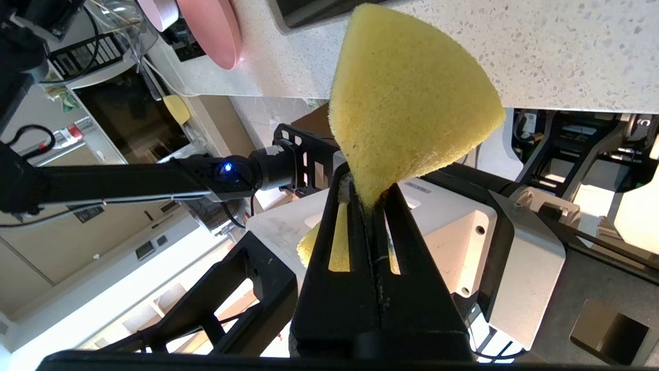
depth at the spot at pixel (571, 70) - 9.2 in
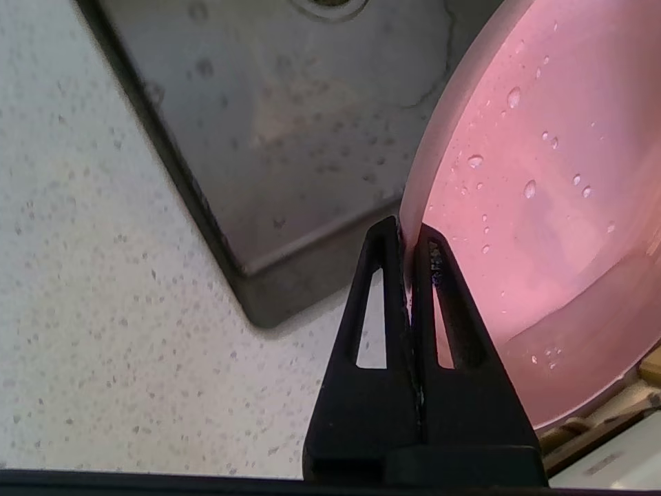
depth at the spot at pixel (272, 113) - 19.0 in
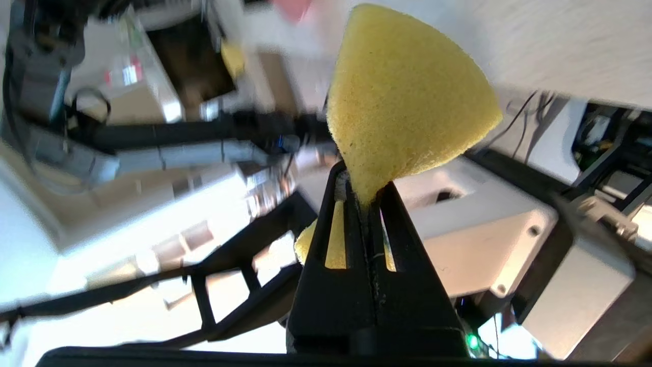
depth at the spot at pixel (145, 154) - 19.4 in
